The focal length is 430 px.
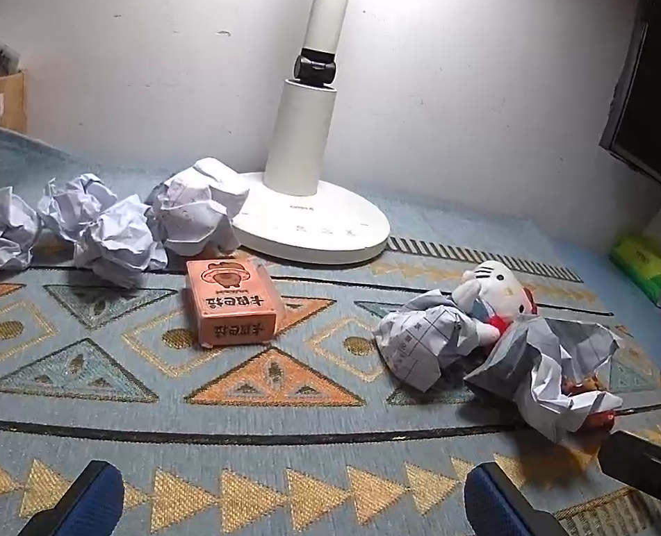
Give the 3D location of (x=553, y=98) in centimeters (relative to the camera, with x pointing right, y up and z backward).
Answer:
(27.5, 21.9, -44.8)

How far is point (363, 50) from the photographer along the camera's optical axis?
1.278 feet

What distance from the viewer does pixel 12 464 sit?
120 mm

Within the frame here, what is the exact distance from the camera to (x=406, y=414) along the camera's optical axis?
200mm

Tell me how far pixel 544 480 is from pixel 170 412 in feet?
0.614

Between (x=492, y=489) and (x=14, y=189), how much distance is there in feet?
1.358

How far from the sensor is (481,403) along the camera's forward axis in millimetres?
220

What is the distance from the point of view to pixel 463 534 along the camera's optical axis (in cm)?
14.6

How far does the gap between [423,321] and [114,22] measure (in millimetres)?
377

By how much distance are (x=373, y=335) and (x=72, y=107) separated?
0.355m

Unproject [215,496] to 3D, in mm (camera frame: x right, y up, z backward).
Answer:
(-42, -84, -138)

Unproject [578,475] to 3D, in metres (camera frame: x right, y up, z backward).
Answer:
(0.142, -0.107, -0.187)

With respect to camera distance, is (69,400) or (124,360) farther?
(124,360)

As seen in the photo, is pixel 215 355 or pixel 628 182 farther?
pixel 628 182

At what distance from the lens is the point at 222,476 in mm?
146

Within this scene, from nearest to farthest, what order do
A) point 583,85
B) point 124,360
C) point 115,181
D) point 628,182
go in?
point 124,360 < point 115,181 < point 583,85 < point 628,182

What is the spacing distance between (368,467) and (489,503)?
0.084 meters

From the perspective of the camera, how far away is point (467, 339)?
216mm

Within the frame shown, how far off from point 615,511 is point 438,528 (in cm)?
12.0

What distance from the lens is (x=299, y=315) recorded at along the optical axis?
25.0 centimetres

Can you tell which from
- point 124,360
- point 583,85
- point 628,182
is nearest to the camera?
point 124,360

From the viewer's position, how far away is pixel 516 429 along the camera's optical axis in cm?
20.8
